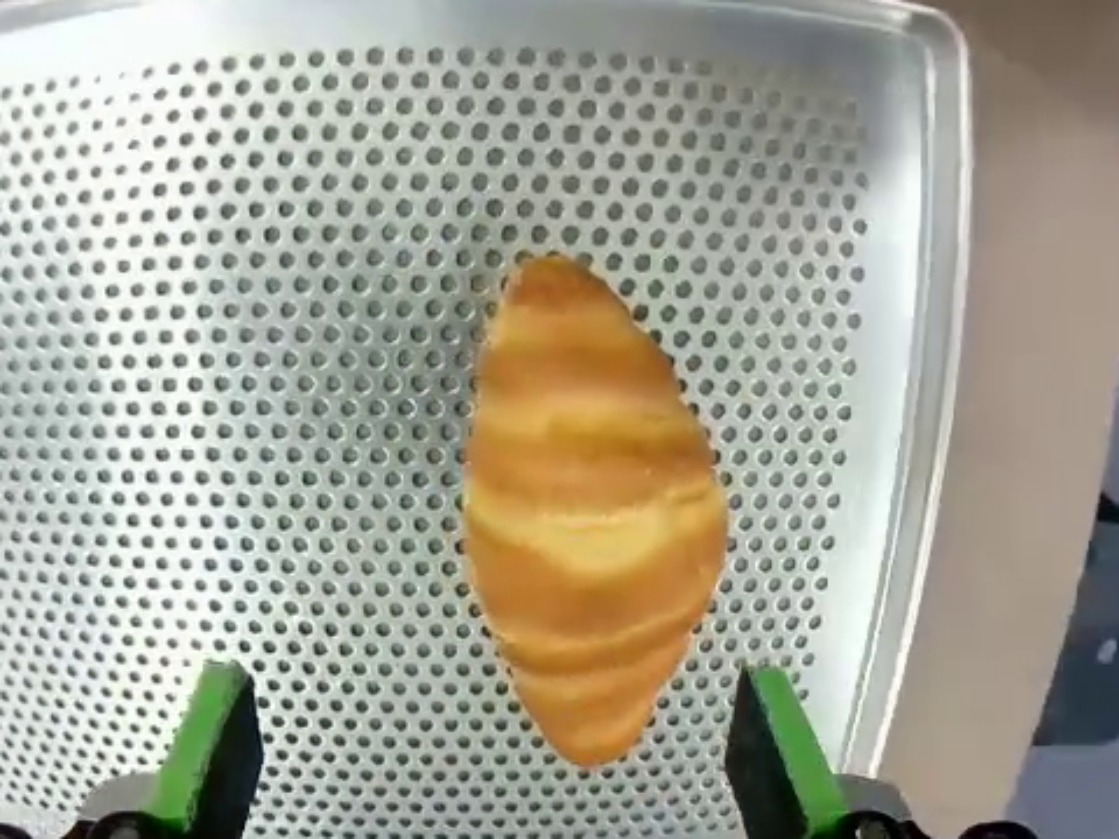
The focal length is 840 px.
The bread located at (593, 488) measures 6.5 cm across.
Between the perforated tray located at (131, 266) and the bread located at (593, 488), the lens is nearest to the bread.
